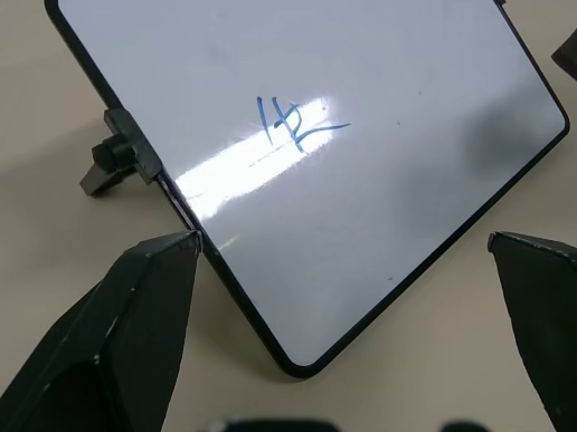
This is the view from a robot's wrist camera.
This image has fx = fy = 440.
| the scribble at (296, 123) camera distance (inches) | 8 |
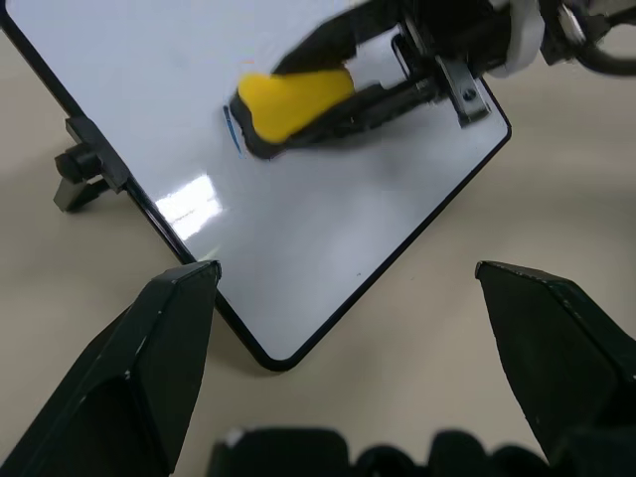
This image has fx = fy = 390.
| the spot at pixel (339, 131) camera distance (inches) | 7 |
